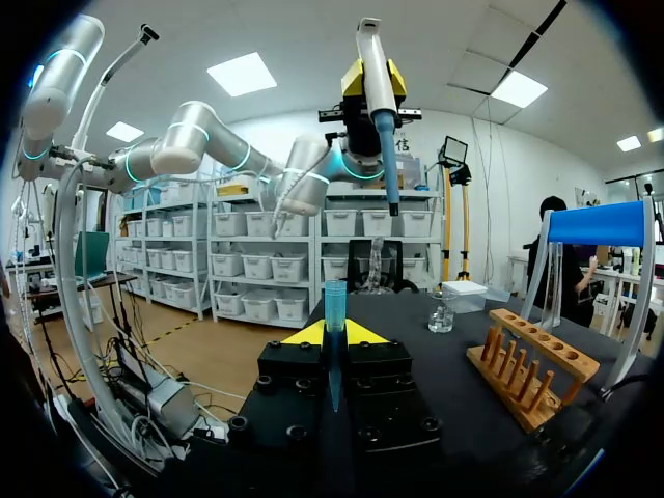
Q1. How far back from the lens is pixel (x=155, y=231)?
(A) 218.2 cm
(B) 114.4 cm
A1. (A) 218.2 cm

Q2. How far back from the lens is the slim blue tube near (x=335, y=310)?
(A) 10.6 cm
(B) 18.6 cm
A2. (A) 10.6 cm

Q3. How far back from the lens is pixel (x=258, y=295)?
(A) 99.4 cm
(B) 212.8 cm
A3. (B) 212.8 cm

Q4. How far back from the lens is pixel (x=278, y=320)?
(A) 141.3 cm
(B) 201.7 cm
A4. (B) 201.7 cm

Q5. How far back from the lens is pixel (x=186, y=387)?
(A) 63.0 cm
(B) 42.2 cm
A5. (A) 63.0 cm

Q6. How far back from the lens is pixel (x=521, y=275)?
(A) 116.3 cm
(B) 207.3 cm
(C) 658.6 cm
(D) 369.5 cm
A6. (B) 207.3 cm

